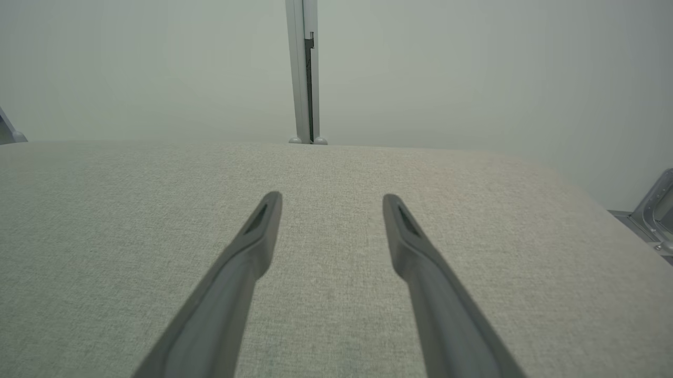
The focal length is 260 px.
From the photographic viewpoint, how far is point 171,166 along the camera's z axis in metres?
0.347

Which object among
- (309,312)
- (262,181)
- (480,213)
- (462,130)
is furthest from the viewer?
(462,130)

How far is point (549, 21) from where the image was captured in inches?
20.45

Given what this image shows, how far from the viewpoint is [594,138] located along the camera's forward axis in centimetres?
62.8

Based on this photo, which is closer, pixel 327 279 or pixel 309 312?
pixel 309 312

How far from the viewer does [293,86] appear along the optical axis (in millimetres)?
642

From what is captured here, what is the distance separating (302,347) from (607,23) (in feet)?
2.695

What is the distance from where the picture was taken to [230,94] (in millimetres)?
664

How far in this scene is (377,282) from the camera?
0.201 metres

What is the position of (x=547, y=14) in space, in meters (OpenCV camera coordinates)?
(0.450, -0.360, 0.515)

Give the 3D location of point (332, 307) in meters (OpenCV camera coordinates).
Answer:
(-0.001, 0.088, 0.183)

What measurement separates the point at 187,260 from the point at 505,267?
0.884ft

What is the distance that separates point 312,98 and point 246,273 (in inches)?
25.50

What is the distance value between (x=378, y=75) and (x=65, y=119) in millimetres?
939

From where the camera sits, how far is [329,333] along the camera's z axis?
170 mm

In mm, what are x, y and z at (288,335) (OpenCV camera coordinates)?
(-30, 100, 168)

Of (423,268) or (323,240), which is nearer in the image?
(423,268)

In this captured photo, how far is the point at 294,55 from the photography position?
0.606 m

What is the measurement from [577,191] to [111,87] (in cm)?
103.1

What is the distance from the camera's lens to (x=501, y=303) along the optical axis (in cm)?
18.8

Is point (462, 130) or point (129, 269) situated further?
point (462, 130)

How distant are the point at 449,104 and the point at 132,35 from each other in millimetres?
800

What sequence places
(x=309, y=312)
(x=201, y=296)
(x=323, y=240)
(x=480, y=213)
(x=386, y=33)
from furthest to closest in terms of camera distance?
(x=386, y=33)
(x=480, y=213)
(x=323, y=240)
(x=309, y=312)
(x=201, y=296)
